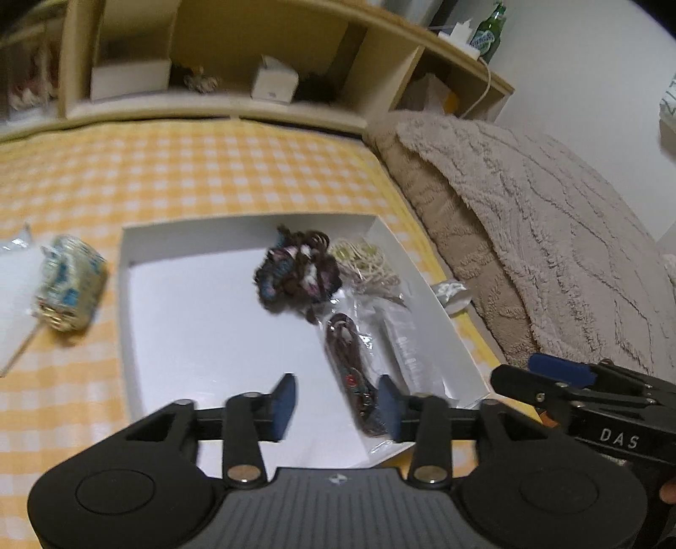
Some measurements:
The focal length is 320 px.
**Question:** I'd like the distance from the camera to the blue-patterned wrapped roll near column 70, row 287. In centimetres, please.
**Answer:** 20.4 centimetres

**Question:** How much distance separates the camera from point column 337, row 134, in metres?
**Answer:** 0.627 metres

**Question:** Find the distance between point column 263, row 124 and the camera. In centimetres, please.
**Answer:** 54.7 centimetres

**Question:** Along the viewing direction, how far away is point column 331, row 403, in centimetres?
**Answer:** 28.3 centimetres

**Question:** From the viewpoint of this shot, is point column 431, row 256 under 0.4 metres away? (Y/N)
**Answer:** N

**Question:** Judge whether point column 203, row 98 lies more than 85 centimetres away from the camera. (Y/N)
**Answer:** N

